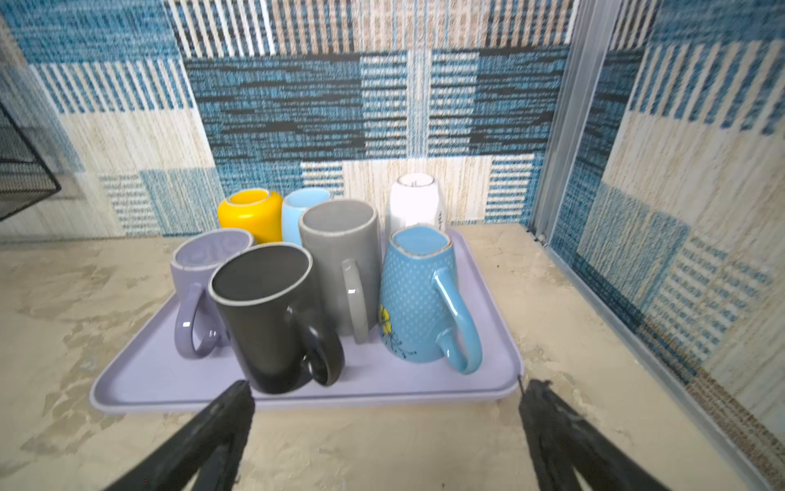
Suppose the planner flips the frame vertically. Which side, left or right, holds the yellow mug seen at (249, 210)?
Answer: left
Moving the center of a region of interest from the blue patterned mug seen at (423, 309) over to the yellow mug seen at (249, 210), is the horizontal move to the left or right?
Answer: left
